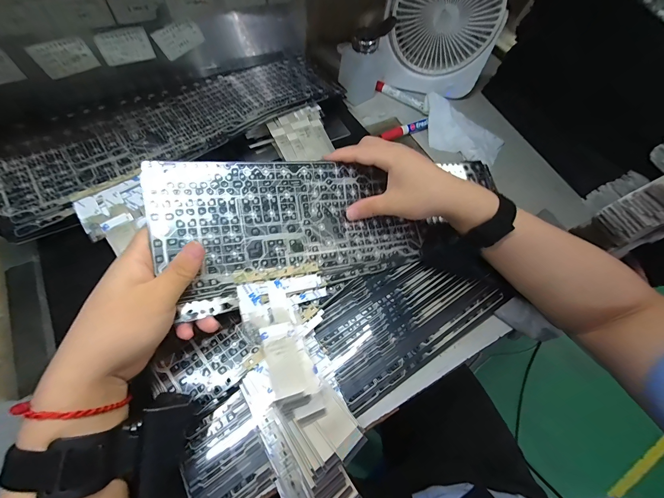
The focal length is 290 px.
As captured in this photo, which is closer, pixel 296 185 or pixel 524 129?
pixel 296 185

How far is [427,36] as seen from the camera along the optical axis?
0.493m

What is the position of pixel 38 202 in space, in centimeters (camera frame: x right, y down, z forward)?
(-32.9, -5.2, 32.4)

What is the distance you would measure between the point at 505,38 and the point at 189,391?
912 millimetres

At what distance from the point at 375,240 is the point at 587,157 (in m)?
0.395

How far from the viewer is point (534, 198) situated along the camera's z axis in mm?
538

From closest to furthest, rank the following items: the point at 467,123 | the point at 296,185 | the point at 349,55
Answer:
the point at 296,185 < the point at 349,55 < the point at 467,123

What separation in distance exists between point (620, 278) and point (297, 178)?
36.3 centimetres

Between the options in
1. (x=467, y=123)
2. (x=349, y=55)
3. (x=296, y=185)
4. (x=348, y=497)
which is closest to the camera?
(x=348, y=497)

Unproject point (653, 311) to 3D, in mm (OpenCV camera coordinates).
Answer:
(327, 63, 293)

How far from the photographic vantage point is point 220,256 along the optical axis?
0.272 m

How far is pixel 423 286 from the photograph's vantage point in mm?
348

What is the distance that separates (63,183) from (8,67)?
0.517ft

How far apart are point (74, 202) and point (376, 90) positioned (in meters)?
0.506

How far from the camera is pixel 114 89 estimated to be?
42.6 centimetres

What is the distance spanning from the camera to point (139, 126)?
1.279 ft

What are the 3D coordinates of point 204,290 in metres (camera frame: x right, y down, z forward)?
(-0.115, 0.037, 0.261)

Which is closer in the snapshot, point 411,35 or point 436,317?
point 436,317

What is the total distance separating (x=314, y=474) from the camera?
0.236 m

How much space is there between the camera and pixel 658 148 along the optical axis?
373 millimetres

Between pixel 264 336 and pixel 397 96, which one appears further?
pixel 397 96

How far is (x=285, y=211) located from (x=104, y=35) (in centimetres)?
33.1

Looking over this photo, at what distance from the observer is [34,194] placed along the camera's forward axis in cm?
32.8
